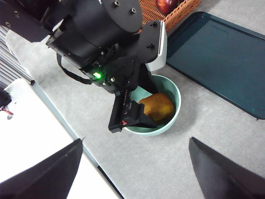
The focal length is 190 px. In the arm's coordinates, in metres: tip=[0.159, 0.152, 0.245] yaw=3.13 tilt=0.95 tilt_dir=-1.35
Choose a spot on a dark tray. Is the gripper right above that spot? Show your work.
Dark tray: at (223, 62)
Where the gripper would land: (176, 185)
Offset right in the image ≈ 0.119 m
Offset up in the image ≈ 0.223 m
Image right, in the arm's axes = (cos(yaw), sin(yaw)) = (cos(3.13), sin(3.13)) = (-1.000, 0.012)
Image up, in the arm's axes = (-sin(yaw), cos(yaw)) = (-0.012, -1.000)
Move = offset right × image right + offset up × image up = 0.119 × (-1.000, 0.012) + 0.223 × (-0.012, -1.000) = (-0.122, -0.222) m
Goal = tip + move = (0.159, 0.152) + (-0.122, -0.222) = (0.037, -0.070) m
Distance to move = √((-0.122)² + (-0.222)²) = 0.253 m
Lined up (within 0.02 m)? 0.253 ≥ 0.02, so no
